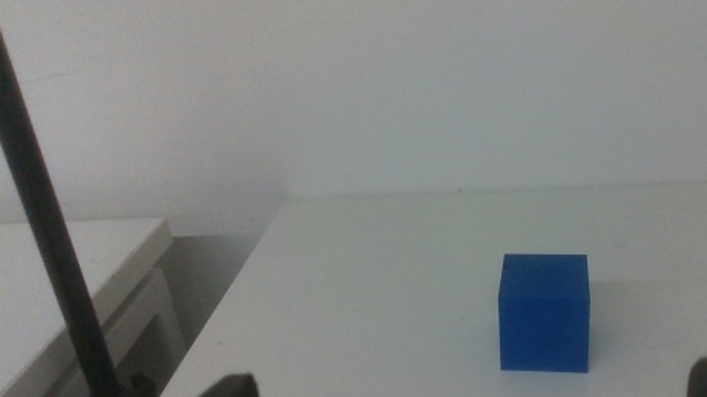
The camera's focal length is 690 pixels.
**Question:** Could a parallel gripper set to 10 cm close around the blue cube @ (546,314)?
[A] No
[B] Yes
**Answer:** B

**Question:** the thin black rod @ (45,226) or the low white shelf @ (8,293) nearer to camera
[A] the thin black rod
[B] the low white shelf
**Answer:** A

